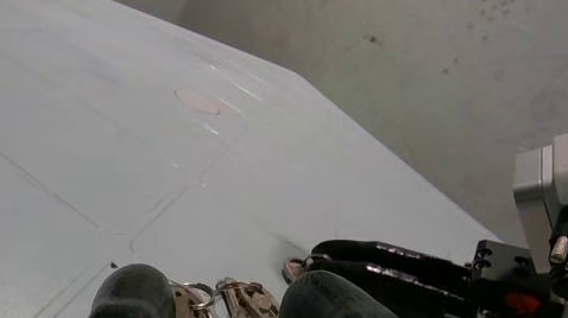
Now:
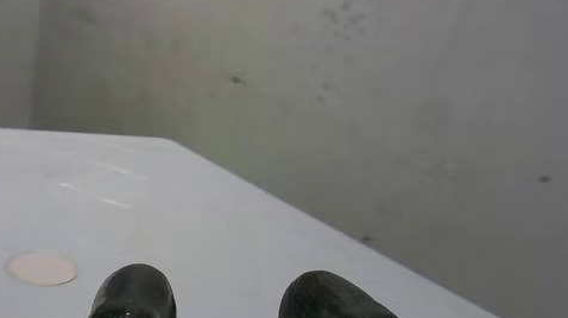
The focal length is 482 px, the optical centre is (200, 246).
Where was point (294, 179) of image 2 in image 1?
[397, 141]
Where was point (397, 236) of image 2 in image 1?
[477, 214]
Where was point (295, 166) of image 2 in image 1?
[402, 129]
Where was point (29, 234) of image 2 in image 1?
[189, 84]
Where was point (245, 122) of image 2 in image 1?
[368, 80]
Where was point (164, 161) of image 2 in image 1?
[290, 85]
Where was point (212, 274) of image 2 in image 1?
[313, 152]
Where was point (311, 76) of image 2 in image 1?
[445, 49]
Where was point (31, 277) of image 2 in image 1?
[191, 103]
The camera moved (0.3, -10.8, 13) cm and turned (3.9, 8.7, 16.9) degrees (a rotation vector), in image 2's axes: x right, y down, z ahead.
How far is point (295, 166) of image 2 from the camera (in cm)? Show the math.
Match in image 1: (402, 129)
Lens distortion: small
Without the rotation = (402, 129) rotated by (-3.9, -8.7, -16.9) degrees = (284, 127)
Shift in y = 127 − 166 = -39 px
Pixels from centre = 127 − 246 = -119 px
Depth = (focal length × move down − pixels from centre × move ahead) / shift = (482 × (-10.8) − (-119) × 13) / (-39) = (-5205.6 − (-1547)) / (-39) = -3658.6 / (-39) = 93.8 cm
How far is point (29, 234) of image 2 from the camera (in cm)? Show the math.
Match in image 1: (189, 84)
Lens distortion: small
Without the rotation = (189, 84) rotated by (-3.9, -8.7, -16.9) degrees = (75, 137)
Shift in y = 137 − 234 = -97 px
Pixels from centre = 137 − 246 = -109 px
Depth = (focal length × move down − pixels from centre × move ahead) / shift = (482 × (-10.8) − (-109) × 13) / (-97) = (-5205.6 − (-1417)) / (-97) = -3788.6 / (-97) = 39.1 cm
